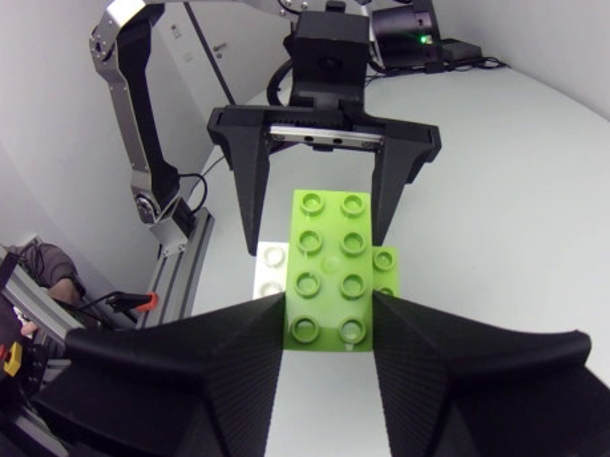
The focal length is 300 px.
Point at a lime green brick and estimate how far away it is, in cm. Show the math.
Location: (331, 253)
Edge pixels: (287, 269), (372, 271)
Size in pixels = sqrt((372 - 287)^2 + (271 - 269)^2) = 85 px
Real size: about 3.3 cm
Distance = focal length * real size / size in pixels = 300 * 3.3 / 85 = 11.6 cm
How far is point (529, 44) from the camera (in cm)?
59.2
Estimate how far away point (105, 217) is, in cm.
129.1
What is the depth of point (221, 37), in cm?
225.3
